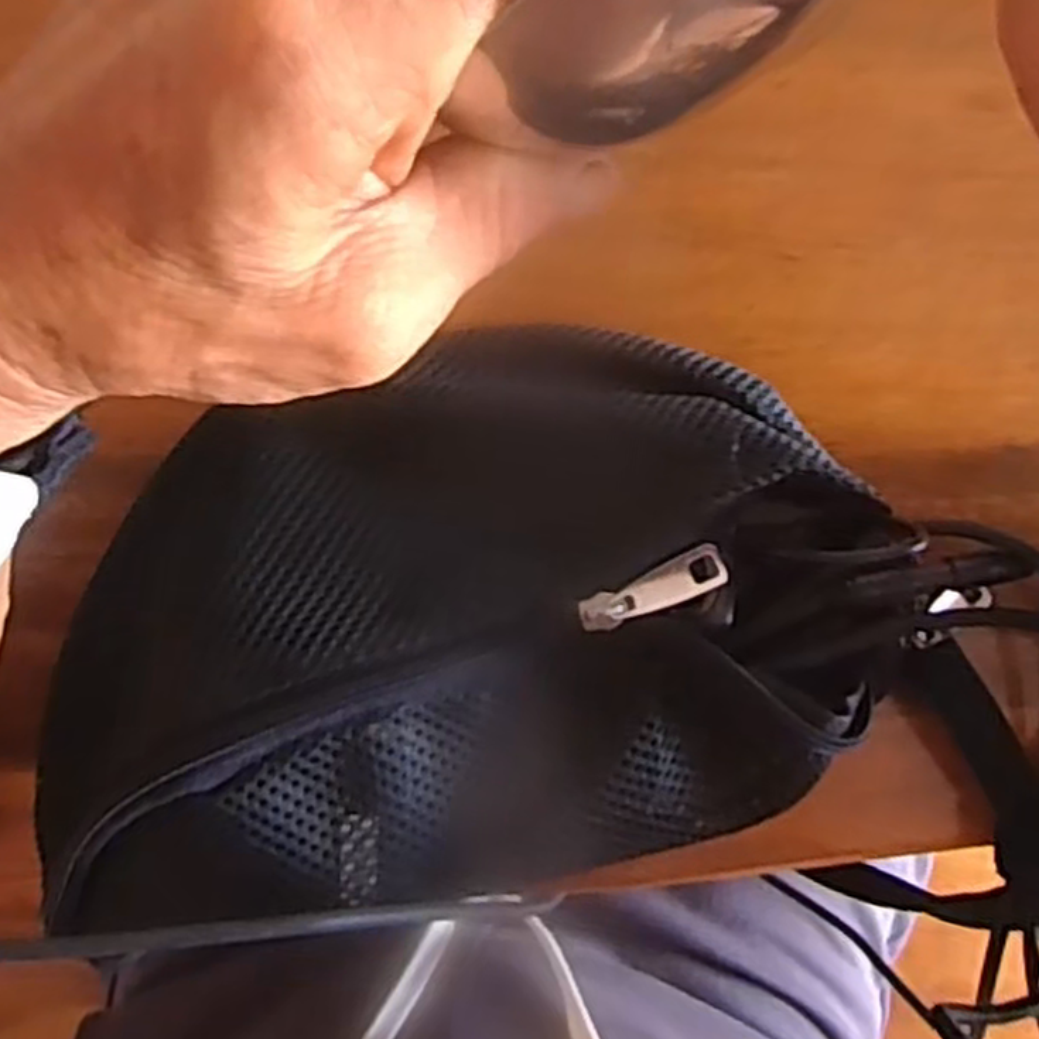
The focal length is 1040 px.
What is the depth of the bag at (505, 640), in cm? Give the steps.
Opposite edges: (59, 652), (912, 566)
Actual span ~ 25.3 cm
Span in pixels = sqrt((912 - 59)**2 + (652 - 566)**2) = 857 px
Distance = focal length * actual span / span in pixels = 1040 * 25.3 / 857 = 30.7 cm
